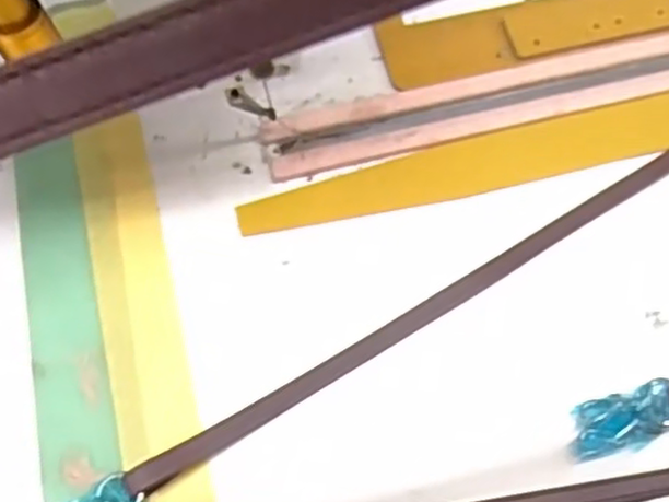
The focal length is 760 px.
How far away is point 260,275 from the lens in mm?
428

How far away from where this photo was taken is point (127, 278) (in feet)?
1.417

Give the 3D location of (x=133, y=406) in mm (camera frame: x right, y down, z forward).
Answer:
(-101, 80, 398)

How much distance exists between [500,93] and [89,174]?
248mm

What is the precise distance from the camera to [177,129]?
1.560 feet

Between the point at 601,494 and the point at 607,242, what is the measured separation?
0.141m

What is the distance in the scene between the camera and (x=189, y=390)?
15.76 inches

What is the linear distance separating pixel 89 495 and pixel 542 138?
31.2 centimetres

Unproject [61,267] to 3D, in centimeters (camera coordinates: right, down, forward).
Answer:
(-14.8, 1.0, 43.8)

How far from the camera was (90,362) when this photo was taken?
0.410 metres

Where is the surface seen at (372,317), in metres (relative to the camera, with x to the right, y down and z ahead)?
(0.021, 0.036, 0.410)

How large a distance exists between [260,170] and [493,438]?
8.13 inches

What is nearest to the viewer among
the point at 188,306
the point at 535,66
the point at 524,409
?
the point at 524,409

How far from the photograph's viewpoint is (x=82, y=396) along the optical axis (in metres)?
0.401

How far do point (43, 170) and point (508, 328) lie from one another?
28.3cm

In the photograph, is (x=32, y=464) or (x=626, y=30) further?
(x=626, y=30)

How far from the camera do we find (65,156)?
1.541 ft

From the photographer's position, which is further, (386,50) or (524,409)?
(386,50)

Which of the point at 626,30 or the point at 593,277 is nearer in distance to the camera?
the point at 593,277

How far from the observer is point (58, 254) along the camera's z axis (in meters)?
0.442

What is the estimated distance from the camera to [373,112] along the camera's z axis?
46.8cm

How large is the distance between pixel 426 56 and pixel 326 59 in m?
0.064

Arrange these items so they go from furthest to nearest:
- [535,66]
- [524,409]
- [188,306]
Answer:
[535,66]
[188,306]
[524,409]
